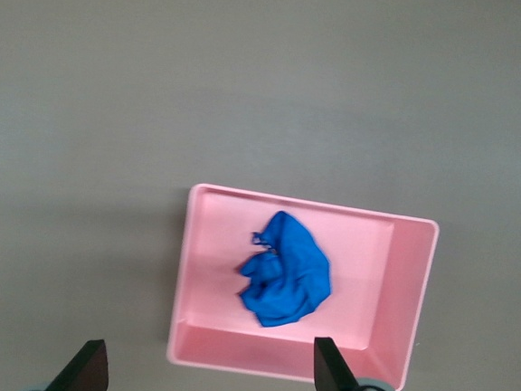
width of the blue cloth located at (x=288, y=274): 14 cm
